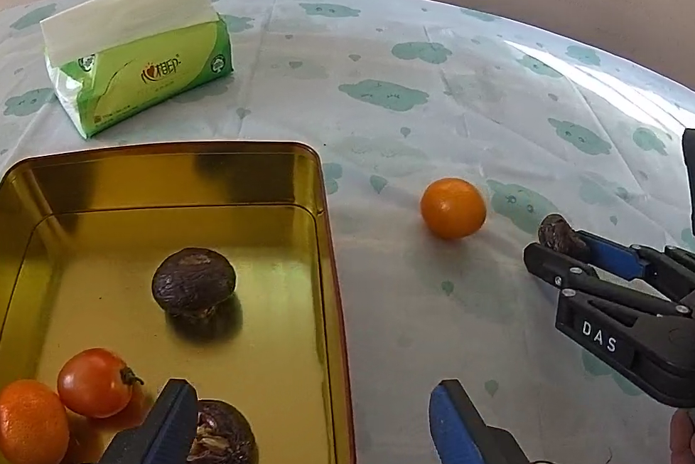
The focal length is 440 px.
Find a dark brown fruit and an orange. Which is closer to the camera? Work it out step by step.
Dark brown fruit: at (192, 280), depth ≈ 19.2 cm
Orange: at (30, 420), depth ≈ 14.1 cm
Depths: 14.1 < 19.2
Answer: orange
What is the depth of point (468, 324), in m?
0.22
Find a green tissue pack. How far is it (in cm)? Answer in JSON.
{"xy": [128, 48], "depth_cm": 25.9}
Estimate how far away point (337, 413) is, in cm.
16.5
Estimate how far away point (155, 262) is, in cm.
22.6
